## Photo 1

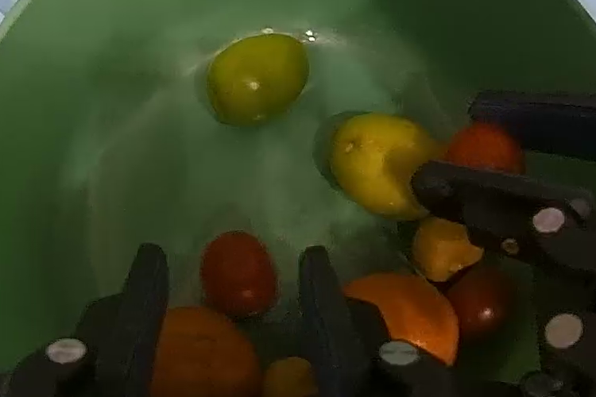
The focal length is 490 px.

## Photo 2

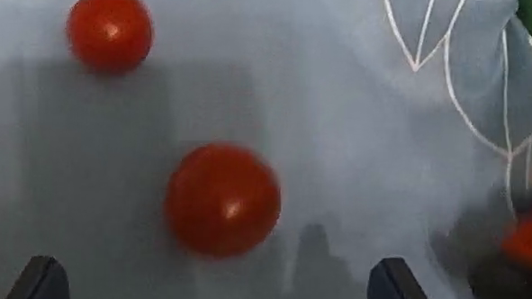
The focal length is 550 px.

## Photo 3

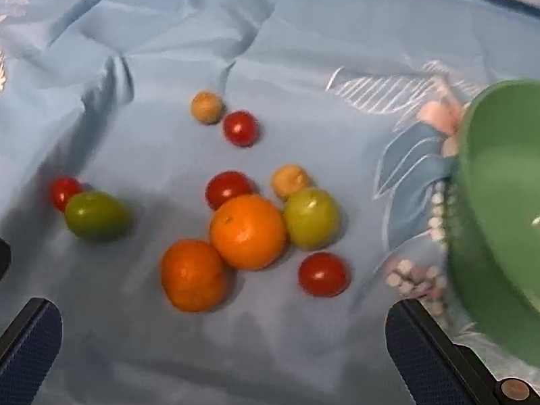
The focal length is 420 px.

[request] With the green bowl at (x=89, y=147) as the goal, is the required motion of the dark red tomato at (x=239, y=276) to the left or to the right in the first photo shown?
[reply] left
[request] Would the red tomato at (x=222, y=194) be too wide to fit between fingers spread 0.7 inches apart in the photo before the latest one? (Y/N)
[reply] Y
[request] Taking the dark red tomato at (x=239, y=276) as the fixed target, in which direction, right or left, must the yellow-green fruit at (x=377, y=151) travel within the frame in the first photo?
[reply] left
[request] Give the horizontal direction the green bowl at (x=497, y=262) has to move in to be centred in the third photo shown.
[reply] left
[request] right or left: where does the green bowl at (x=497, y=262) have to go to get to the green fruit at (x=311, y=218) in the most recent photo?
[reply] left
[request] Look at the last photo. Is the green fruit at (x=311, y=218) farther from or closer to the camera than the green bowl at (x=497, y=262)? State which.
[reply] farther
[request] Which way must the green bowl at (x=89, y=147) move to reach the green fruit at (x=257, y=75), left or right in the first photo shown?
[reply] right
